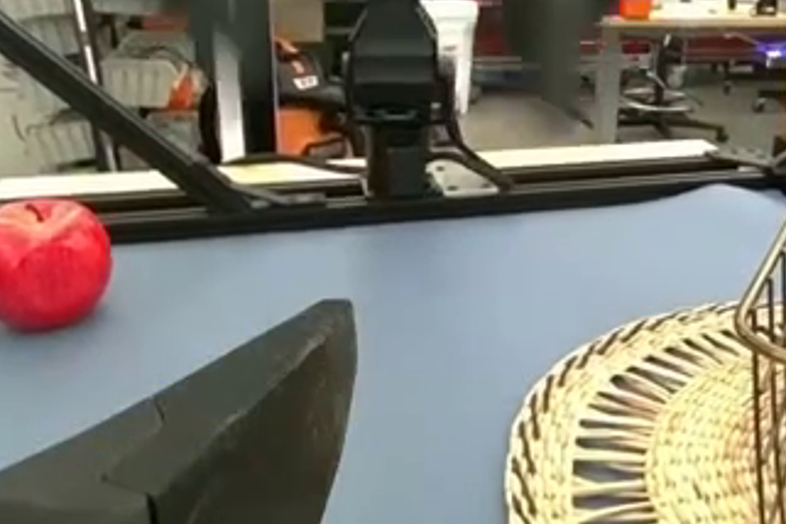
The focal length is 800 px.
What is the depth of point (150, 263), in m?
0.564
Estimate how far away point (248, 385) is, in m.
0.077
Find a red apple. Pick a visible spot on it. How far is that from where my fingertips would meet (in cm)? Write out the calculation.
Where the fingertips would meet: pixel (581, 326), depth ≈ 10.9 cm
Red apple: pixel (40, 265), depth ≈ 44.9 cm
Forward = object depth − fingertip depth = 44.9 − 10.9 = 34.0 cm
Right of the fingertips ≈ -27.4 cm
Down from the fingertips ≈ 2.4 cm
Straight-line distance = √(forward² + right² + down²) = √(34.0² + (-27.4)² + 2.4²) = 43.7 cm
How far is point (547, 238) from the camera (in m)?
0.624
